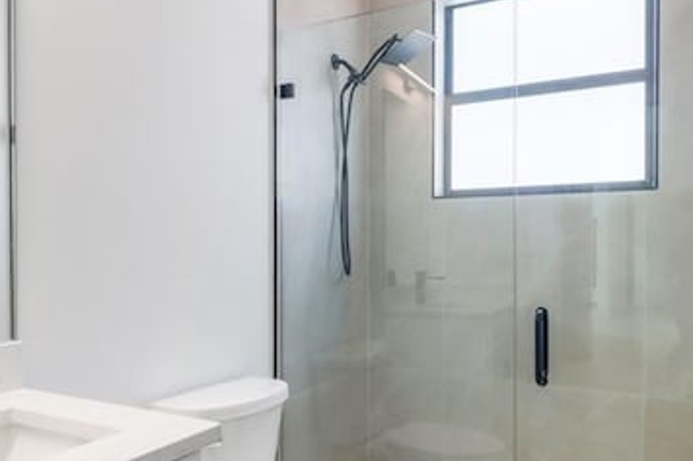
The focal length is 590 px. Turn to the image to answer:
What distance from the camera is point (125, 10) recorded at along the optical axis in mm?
1538

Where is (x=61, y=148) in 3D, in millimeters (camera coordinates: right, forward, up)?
(-639, 1335, 178)

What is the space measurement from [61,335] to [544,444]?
1789 millimetres

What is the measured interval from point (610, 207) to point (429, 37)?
0.94 metres

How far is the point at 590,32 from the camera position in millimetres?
2385

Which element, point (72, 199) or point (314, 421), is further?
point (314, 421)

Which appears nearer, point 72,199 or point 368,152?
point 72,199

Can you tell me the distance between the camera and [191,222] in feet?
5.65

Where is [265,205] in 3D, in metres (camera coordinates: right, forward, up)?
(-0.29, 2.09, 0.08)

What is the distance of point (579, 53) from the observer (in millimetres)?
2366

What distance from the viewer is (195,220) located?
1740 mm

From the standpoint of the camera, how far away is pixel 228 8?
6.43 ft

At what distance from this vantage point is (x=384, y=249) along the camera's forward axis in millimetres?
2478

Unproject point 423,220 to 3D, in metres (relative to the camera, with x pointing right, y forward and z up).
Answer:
(0.31, 2.44, 0.03)

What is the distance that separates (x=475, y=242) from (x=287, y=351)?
0.86m

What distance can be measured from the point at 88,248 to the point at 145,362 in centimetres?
34

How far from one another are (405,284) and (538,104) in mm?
862

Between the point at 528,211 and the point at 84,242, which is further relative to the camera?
the point at 528,211

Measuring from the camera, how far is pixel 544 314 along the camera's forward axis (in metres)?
2.23

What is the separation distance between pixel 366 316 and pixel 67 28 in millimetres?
1537

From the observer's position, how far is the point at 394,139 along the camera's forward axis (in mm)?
2471
